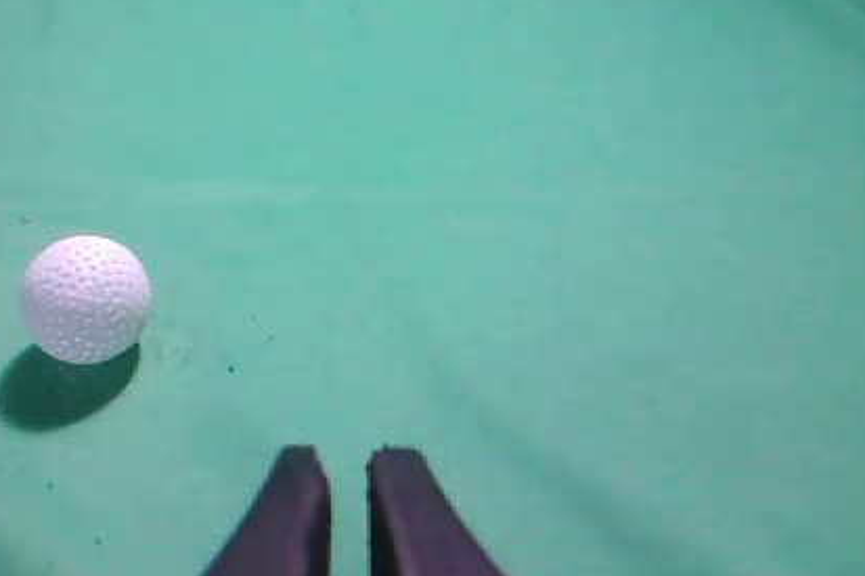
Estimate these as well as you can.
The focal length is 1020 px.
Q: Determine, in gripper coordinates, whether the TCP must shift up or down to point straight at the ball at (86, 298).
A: down
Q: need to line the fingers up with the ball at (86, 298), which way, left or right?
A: left
